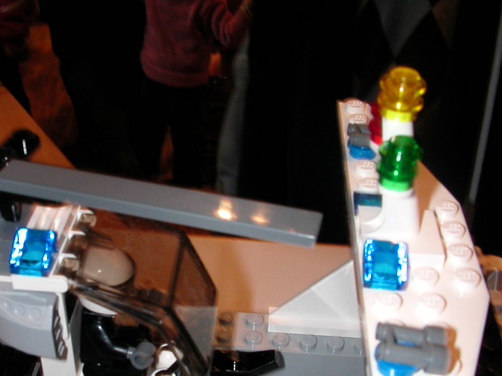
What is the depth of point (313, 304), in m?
0.21
